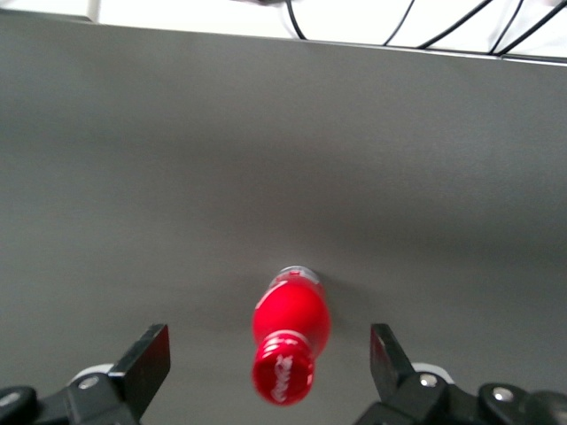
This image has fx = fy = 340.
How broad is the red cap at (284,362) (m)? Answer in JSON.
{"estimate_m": 0.031}
